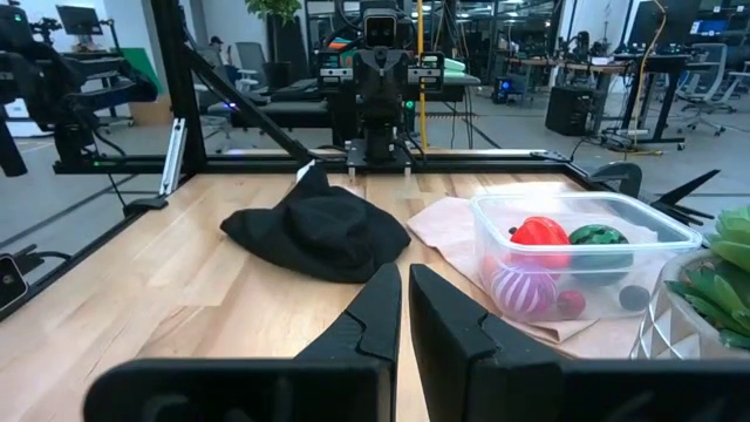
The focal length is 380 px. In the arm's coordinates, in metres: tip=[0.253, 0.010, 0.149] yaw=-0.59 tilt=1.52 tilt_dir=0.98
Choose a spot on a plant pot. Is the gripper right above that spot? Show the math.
Plant pot: pixel (677, 335)
Where the gripper would land: below the image
Offset right in the image ≈ 0.124 m
Offset up in the image ≈ 0.040 m
Image right, in the arm's axes = (cos(yaw), sin(yaw)) = (cos(-0.59), sin(-0.59)) = (0.831, -0.556)
Image up, in the arm's axes = (-sin(yaw), cos(yaw)) = (0.556, 0.831)
Move = offset right × image right + offset up × image up = 0.124 × (0.831, -0.556) + 0.040 × (0.556, 0.831) = (0.125, -0.036) m
Target = tip + move = (0.253, 0.010) + (0.125, -0.036) = (0.378, -0.026) m
Distance to move = √(0.125² + (-0.036)²) = 0.130 m
Lined up (within 0.02 m)? 0.130 ≥ 0.02, so no
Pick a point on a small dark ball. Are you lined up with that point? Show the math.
Small dark ball: pixel (634, 294)
Where the gripper would land: below the image
Offset right in the image ≈ 0.209 m
Offset up in the image ≈ 0.171 m
Image right, in the arm's axes = (cos(yaw), sin(yaw)) = (cos(-0.59), sin(-0.59)) = (0.831, -0.556)
Image up, in the arm's axes = (-sin(yaw), cos(yaw)) = (0.556, 0.831)
Move = offset right × image right + offset up × image up = 0.209 × (0.831, -0.556) + 0.171 × (0.556, 0.831) = (0.269, 0.026) m
Target = tip + move = (0.253, 0.010) + (0.269, 0.026) = (0.522, 0.036) m
Distance to move = √(0.269² + 0.026²) = 0.270 m
Lined up (within 0.02 m)? 0.270 ≥ 0.02, so no
